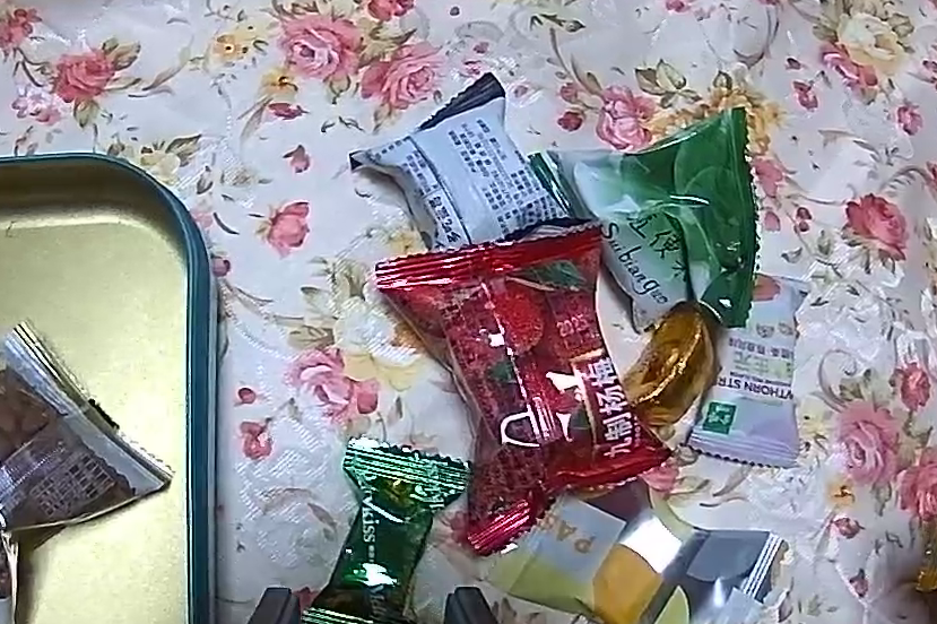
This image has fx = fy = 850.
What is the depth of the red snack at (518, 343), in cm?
23.8
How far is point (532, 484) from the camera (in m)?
0.22
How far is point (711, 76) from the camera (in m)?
0.27
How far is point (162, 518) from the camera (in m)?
0.24
